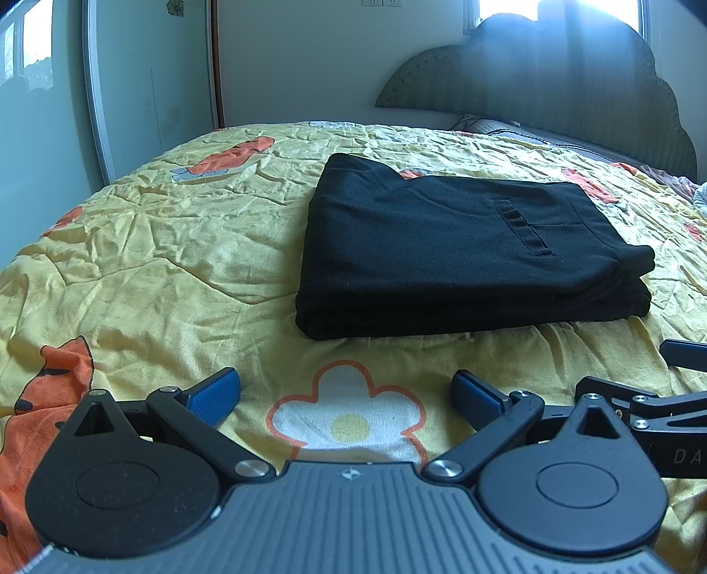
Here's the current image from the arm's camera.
Query: I'd like the distance from the camera to point (x=125, y=190).
Result: 33.9 cm
Query: What's the depth to point (x=342, y=315)?
Result: 16.0 cm
Query: How far does the camera sit from point (x=175, y=363)?
Result: 14.9 cm
Query: Next, the distance between point (x=160, y=106) and point (x=342, y=315).
Result: 120.9 cm
Query: Compare point (x=416, y=105) with point (x=220, y=168): which one is closer to the camera?
Result: Point (x=220, y=168)
Query: Estimate how far point (x=220, y=168) lies from point (x=416, y=105) in the physical scene.
Result: 115.9 cm
Query: Now find how far point (x=175, y=363) is from point (x=142, y=147).
Result: 106.0 cm
